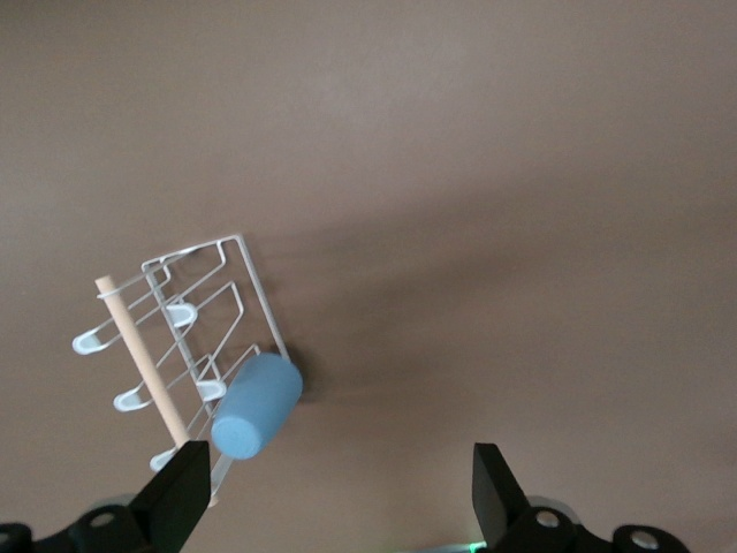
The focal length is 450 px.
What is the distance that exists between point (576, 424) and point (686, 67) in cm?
43.5

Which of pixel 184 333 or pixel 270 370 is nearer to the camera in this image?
pixel 270 370

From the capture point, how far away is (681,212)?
49.8 centimetres

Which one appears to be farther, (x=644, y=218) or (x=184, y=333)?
(x=184, y=333)

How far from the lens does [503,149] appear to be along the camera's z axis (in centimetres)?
48.7

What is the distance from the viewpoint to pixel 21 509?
0.692m

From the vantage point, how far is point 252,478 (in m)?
0.650

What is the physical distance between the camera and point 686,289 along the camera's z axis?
52.6cm

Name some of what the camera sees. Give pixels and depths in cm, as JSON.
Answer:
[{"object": "cup", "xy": [257, 406], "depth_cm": 46.4}]

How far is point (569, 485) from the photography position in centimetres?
62.3

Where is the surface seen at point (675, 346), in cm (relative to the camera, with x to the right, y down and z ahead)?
(37.7, 8.0, 54.9)

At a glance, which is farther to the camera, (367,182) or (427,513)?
(427,513)

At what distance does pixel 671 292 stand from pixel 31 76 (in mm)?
772

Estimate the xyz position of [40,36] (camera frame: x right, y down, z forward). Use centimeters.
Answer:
(-35.5, -26.3, 47.6)

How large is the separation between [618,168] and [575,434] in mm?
348

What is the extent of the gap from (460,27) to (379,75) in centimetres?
9.4

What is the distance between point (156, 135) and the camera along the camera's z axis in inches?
19.78

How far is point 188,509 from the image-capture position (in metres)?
0.135
